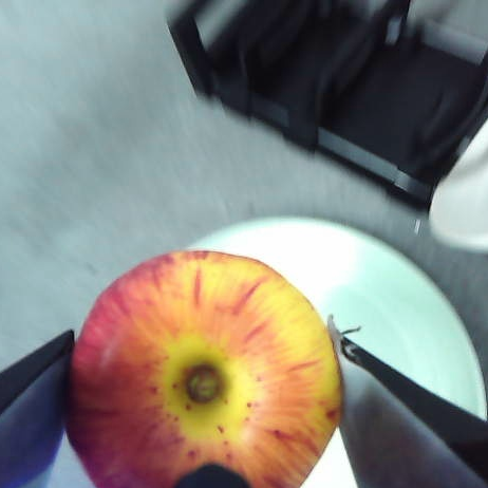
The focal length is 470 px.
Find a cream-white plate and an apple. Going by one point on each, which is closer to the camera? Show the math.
Cream-white plate: at (357, 280), depth ≈ 29.4 cm
Apple: at (204, 361), depth ≈ 10.7 cm
Comparison: 10.7 < 29.4
Closer: apple
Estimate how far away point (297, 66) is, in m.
0.320
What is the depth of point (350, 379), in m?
0.112
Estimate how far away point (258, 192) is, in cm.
33.8
